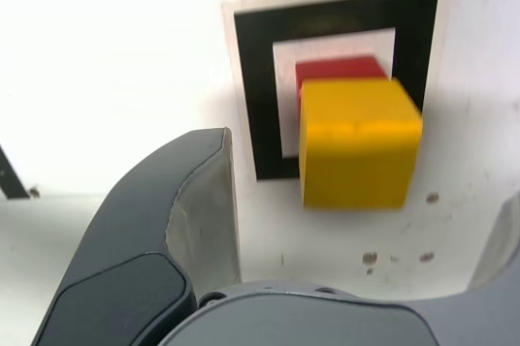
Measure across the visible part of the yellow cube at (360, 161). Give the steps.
True size ≈ 5.5 cm
Edges: (360, 78), (360, 208)
Size in pixels = 208 - 78 = 130 px
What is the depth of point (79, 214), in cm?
28.4
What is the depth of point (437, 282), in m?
0.285
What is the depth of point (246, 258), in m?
0.290
